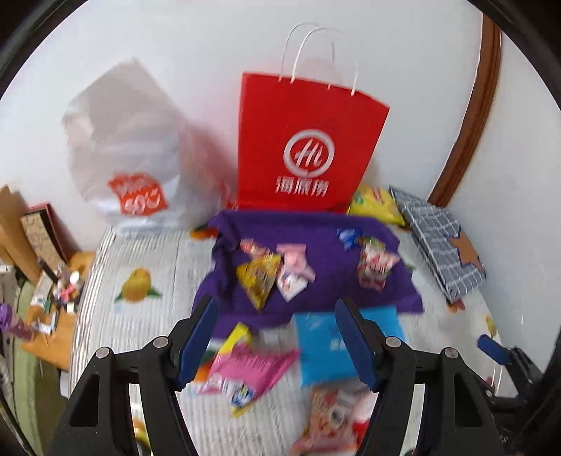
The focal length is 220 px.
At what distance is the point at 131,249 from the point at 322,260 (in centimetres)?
35.0

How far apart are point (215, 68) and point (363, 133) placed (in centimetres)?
28.6

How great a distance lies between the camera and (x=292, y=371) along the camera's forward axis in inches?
9.54

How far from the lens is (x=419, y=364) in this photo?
6.0 centimetres

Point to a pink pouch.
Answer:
[245,368]

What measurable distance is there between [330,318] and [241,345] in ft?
0.358

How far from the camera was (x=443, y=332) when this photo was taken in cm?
29.4

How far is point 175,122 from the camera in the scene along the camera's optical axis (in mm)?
236

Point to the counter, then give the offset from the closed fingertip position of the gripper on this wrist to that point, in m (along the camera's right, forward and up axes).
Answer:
(147, 252), offset (-0.228, 0.202, 0.018)

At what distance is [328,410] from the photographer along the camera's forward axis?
17.2cm

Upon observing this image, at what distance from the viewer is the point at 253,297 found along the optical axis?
0.917ft

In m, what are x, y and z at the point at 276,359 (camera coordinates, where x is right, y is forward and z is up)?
(0.000, 0.198, -0.119)

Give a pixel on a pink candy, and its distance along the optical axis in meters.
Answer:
(294,259), 0.333 meters

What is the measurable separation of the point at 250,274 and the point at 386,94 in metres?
0.487

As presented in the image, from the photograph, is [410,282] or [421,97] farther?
[421,97]

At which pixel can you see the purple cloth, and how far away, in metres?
(322, 252), 0.387 metres

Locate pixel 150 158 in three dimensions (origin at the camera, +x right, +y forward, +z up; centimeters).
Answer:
(-16.5, 23.1, 11.1)

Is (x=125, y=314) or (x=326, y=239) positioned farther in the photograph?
(x=326, y=239)

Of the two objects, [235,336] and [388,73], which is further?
[388,73]

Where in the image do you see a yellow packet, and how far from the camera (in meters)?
(259, 280), 0.271 meters

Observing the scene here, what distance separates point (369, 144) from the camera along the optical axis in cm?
31.1

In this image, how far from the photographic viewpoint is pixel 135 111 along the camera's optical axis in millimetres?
176
